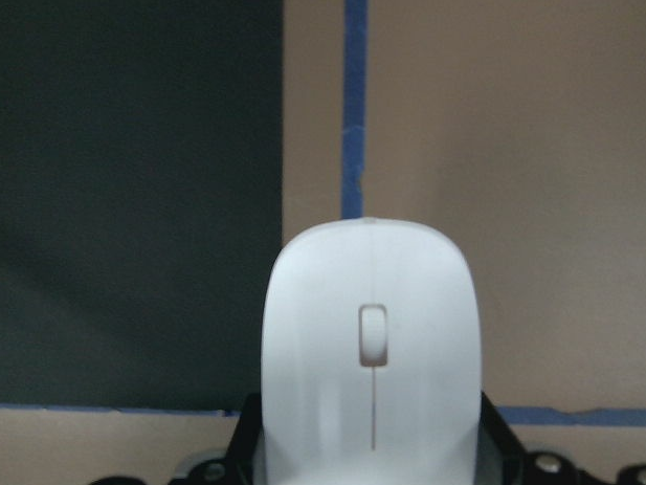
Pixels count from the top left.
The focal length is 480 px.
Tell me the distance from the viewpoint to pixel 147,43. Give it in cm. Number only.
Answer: 20.6
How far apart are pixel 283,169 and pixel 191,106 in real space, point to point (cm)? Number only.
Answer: 4.8
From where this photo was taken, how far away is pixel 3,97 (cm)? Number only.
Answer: 21.1
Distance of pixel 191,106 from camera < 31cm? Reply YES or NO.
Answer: YES
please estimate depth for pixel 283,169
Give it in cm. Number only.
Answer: 21.7
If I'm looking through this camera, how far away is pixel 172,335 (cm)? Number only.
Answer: 23.3
